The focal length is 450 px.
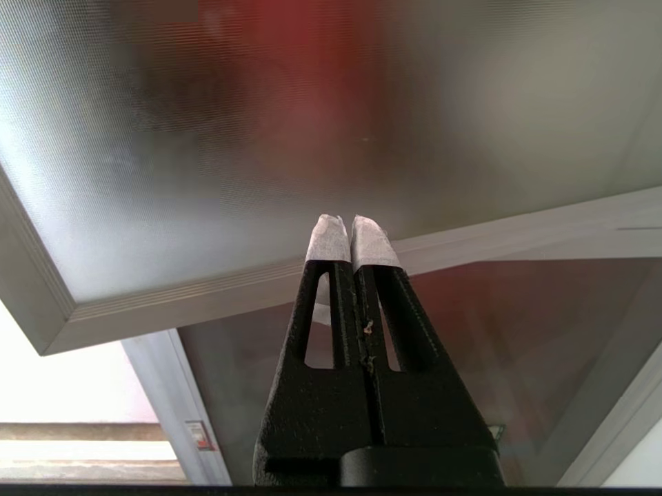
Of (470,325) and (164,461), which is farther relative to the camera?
(164,461)

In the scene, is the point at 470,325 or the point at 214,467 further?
the point at 214,467

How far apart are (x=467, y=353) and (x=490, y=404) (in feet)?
0.40

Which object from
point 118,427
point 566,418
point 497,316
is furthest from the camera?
point 118,427

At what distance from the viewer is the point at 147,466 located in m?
1.08

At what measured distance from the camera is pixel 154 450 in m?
1.03

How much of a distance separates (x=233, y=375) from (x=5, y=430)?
0.84 m

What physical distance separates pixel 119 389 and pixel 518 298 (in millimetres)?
832

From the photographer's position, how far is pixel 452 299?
469 millimetres

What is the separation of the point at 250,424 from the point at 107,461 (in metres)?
0.68

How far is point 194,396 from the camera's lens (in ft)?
1.88

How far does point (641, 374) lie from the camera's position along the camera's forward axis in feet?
1.79

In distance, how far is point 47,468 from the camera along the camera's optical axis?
1.08 m

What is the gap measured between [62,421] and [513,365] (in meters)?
1.00

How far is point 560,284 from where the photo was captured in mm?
461

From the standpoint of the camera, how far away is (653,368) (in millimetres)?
540

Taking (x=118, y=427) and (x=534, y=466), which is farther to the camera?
(x=118, y=427)

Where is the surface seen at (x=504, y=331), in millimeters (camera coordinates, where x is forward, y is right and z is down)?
(505, 193, 94)

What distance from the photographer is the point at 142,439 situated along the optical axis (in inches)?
39.62

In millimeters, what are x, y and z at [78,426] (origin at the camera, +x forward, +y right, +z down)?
(1015, -594, 420)

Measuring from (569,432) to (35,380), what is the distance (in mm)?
999

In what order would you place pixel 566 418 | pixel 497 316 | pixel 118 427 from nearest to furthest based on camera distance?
pixel 497 316
pixel 566 418
pixel 118 427

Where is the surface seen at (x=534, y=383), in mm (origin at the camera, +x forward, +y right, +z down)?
(571, 256, 171)
